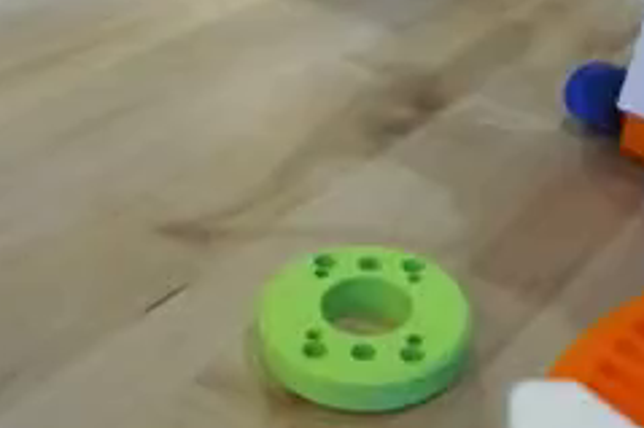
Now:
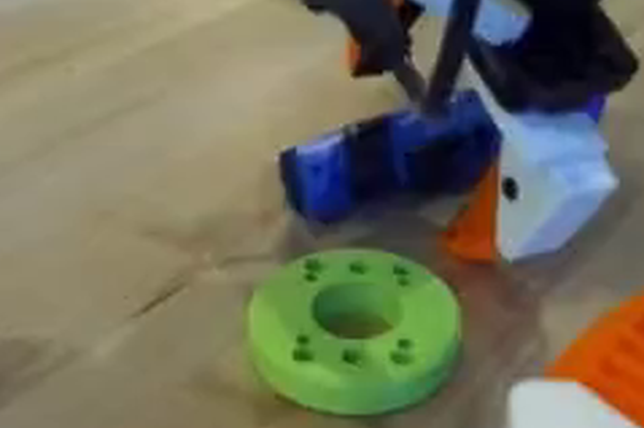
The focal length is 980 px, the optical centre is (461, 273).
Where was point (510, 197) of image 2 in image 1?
moved
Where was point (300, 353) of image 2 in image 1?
[310, 349]
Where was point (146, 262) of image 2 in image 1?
[157, 258]
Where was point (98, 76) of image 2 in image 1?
[109, 73]
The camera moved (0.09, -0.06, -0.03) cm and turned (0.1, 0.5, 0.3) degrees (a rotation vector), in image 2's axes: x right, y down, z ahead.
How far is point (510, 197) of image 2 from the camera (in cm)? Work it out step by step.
Match in image 1: it moved, so can't triangulate
Estimated depth ~ 43.1 cm
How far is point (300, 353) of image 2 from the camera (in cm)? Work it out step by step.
Match in image 1: (310, 349)
Lens distortion: small
Without the rotation = (310, 349) rotated by (-0.1, -0.5, -0.3) degrees = (302, 352)
Parallax in x = 302 - 300 = 2 px, too small to triangulate
Estimated depth ~ 38.9 cm
